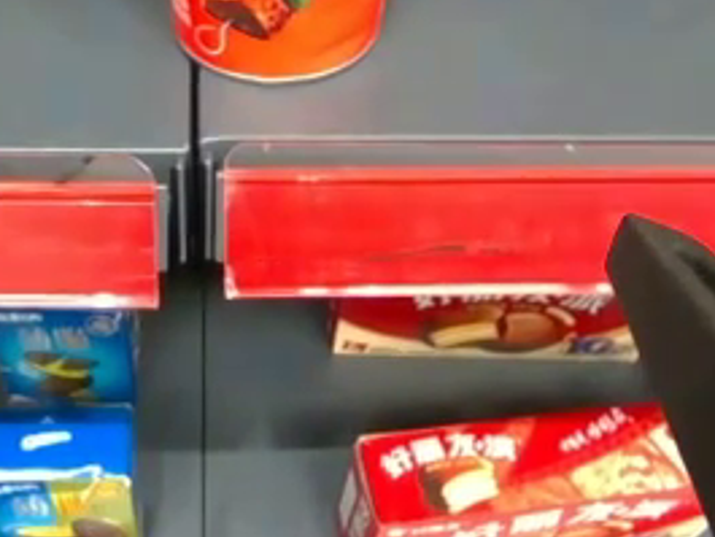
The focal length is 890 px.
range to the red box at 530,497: 51.2 cm
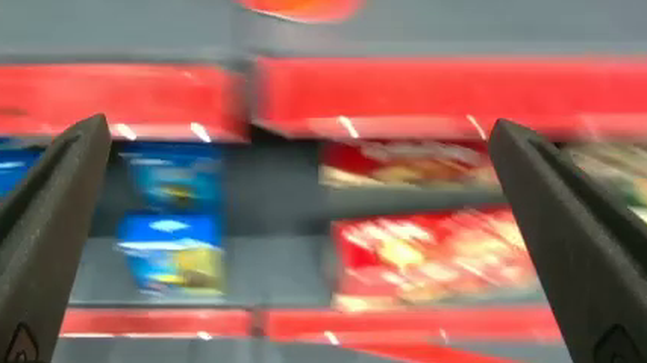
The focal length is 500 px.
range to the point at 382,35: 30.2 cm
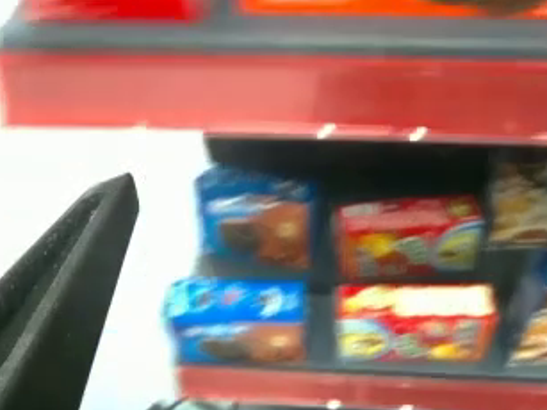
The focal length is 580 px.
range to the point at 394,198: 59.5 cm
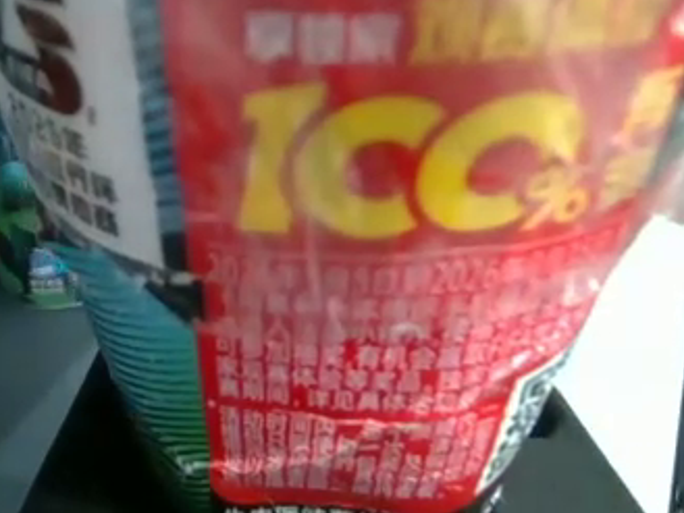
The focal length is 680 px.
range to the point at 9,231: 29.7 cm
